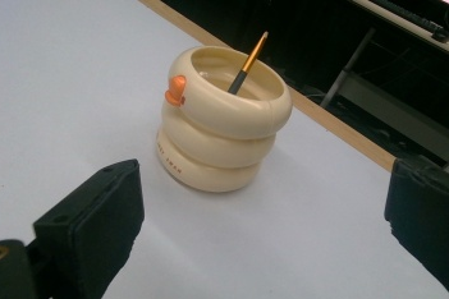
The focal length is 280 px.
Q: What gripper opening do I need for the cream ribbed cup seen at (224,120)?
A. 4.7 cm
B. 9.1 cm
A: B
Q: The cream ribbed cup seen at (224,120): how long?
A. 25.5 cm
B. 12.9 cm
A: B
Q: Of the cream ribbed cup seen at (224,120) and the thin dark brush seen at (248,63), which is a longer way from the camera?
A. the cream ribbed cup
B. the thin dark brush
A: B
